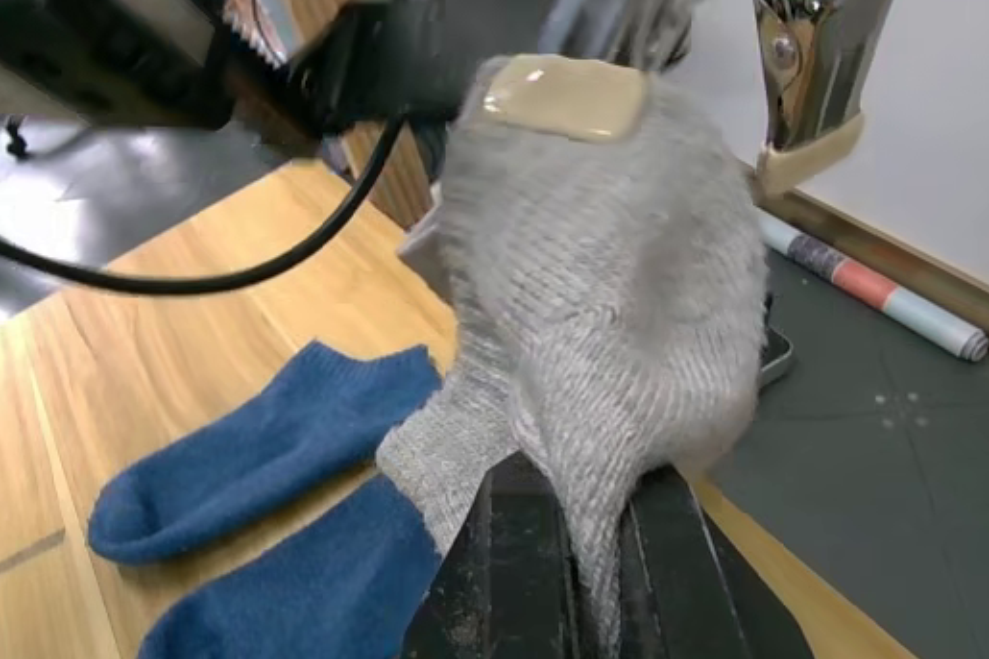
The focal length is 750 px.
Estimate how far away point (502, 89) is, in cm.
11.6
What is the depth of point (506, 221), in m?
0.096
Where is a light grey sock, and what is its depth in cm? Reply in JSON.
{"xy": [607, 273], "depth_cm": 8.9}
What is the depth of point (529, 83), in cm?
11.5
